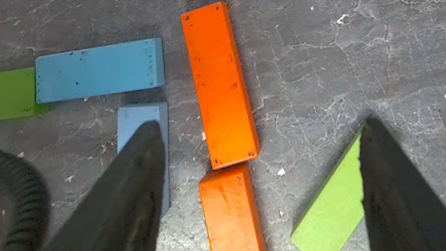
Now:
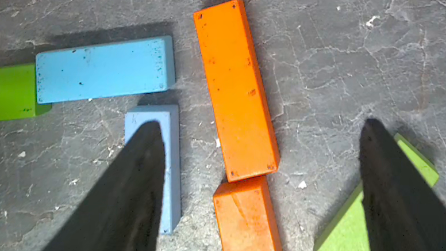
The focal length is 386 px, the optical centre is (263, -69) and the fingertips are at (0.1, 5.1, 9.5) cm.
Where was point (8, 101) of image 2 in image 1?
[9, 102]
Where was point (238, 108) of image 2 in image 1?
[221, 101]
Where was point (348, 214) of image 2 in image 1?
[321, 195]
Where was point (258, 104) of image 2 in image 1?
[240, 97]
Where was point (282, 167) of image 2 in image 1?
[262, 156]
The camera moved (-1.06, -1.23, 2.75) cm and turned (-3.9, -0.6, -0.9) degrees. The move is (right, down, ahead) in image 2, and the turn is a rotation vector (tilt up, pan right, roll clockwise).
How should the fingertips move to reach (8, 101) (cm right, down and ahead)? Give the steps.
Same point in image 1: (9, 102)
Lens distortion: small
With the camera's turn undone = (9, 102) rotated by (3.9, 0.6, 0.9) degrees = (19, 67)
Parallax in y = 67 − 101 = -34 px
Pixels from centre = 67 − (-69) = 136 px
Depth = (focal length × move down − pixels from centre × move ahead) ÷ parallax = (386 × (-1.23) − 136 × 2.75) ÷ (-34) = (-474.78 − 374) ÷ (-34) = -848.78 ÷ (-34) = 25.0 cm
Right of the camera ≈ -16.5 cm
Down from the camera ≈ 10.2 cm
From the fingertips = (right, down, depth) − fingertips = (-16.5, 10.2, 25.0) − (0.1, 5.1, 9.5) = (-16.6, 5.1, 15.5) cm
If I closed now, would that point be between the fingertips? no
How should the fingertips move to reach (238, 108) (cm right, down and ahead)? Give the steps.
Same point in image 1: (221, 101)
Lens distortion: small
With the camera's turn undone = (221, 101) rotated by (3.9, 0.6, 0.9) degrees = (224, 70)
Parallax in y = 70 − 108 = -38 px
Pixels from centre = 70 − (-69) = 139 px
Depth = (focal length × move down − pixels from centre × move ahead) ÷ parallax = (386 × (-1.23) − 139 × 2.75) ÷ (-38) = (-474.78 − 382.25) ÷ (-38) = -857.03 ÷ (-38) = 22.6 cm
Right of the camera ≈ -1.5 cm
Down from the camera ≈ 9.7 cm
From the fingertips = (right, down, depth) − fingertips = (-1.5, 9.7, 22.6) − (0.1, 5.1, 9.5) = (-1.6, 4.6, 13.1) cm
If I closed now, would that point be between the fingertips? no
